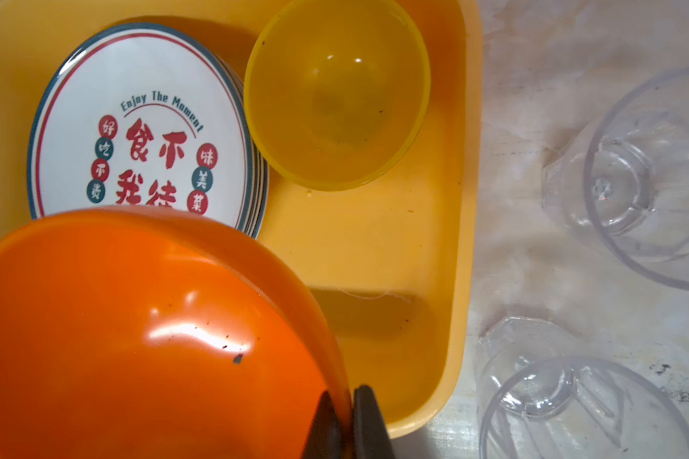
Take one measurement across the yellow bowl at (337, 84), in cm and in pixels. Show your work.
Real size: about 10.7 cm
Opposite edges: (245, 82), (429, 92)
Size in pixels = sqrt((429 - 245)^2 + (92 - 82)^2) = 184 px
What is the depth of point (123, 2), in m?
0.24
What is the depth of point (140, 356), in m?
0.13
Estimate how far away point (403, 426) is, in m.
0.18
